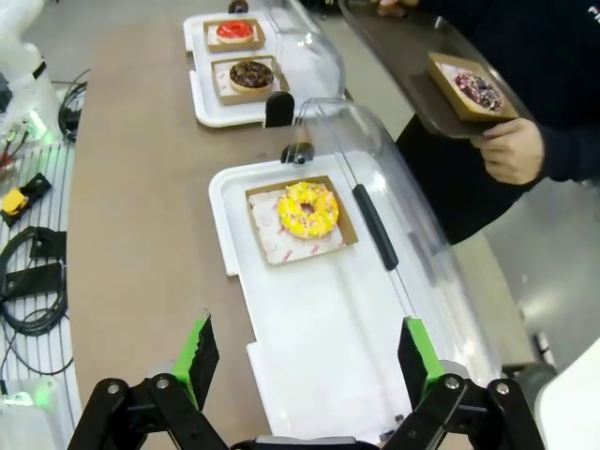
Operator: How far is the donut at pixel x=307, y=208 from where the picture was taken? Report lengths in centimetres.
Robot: 53.3 centimetres
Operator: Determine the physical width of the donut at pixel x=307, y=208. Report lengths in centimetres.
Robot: 9.4 centimetres
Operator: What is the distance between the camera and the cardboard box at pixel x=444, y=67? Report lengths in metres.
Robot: 0.487 metres
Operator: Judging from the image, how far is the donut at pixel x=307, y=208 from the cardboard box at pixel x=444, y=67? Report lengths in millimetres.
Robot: 335 millimetres
